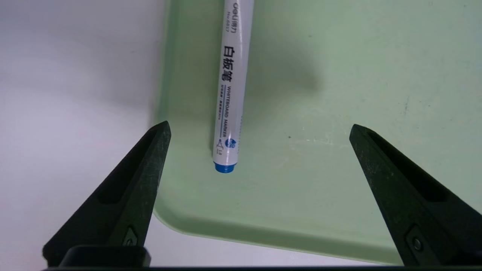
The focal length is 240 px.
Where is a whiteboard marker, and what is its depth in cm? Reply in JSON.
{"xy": [233, 90], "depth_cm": 13.8}
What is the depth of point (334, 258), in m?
0.210
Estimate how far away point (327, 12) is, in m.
0.139
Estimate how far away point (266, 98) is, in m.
0.156
